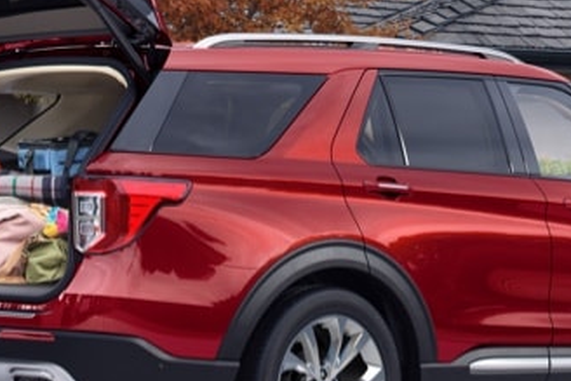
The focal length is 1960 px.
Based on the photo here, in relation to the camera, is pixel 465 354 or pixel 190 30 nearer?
pixel 465 354

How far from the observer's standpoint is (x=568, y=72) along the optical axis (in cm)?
2049

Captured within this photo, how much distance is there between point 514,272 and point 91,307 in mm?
2072

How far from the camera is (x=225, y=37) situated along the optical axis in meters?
8.20

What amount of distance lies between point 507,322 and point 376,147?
0.98m

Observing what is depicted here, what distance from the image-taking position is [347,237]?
26.1 ft

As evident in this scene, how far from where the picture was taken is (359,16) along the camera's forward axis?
21.2m

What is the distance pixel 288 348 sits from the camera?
25.5ft

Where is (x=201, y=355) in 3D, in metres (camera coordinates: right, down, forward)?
(-0.32, 0.63, 7.55)

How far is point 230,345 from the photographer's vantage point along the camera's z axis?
7605 millimetres

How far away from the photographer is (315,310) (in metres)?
7.88

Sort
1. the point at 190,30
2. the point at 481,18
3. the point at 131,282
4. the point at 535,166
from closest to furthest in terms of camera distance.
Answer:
the point at 131,282, the point at 535,166, the point at 190,30, the point at 481,18

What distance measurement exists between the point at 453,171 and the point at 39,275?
1914 mm

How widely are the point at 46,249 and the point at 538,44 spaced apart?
12.9 metres

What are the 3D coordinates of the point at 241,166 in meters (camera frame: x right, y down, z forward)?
(-0.18, -0.10, 7.81)

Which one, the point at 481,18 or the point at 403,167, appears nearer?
the point at 403,167

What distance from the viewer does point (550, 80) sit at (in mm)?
9179

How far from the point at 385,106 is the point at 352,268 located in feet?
2.65

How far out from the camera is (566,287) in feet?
28.9

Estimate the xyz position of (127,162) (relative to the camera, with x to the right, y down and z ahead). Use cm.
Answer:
(-61, -11, 759)

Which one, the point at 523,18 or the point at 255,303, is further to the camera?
the point at 523,18

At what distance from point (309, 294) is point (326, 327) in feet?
0.60

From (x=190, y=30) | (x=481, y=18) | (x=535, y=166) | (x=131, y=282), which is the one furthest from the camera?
(x=481, y=18)
